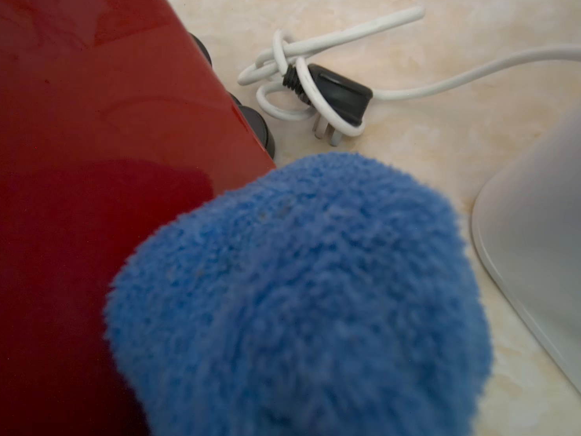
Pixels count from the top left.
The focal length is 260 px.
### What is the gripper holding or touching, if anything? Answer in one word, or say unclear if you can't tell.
Unclear

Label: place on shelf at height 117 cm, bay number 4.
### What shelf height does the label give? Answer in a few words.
117 cm

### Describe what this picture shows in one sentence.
A fluffy blue cloth fills the foreground, with a glossy red object on the left, a black plug with a white cord behind it, and a pale grey-white object on the right, all on a cream marbled surface.

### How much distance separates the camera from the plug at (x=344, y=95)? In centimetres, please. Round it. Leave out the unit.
15

